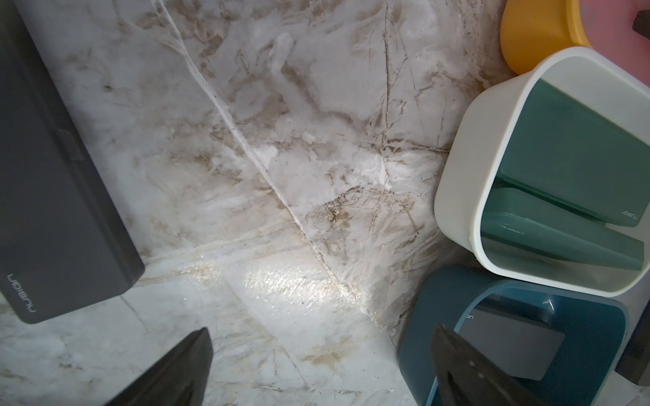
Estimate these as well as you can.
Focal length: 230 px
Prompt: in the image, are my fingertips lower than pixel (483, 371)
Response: No

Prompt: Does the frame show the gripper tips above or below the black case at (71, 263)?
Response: Below

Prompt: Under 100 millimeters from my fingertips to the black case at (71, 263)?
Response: No

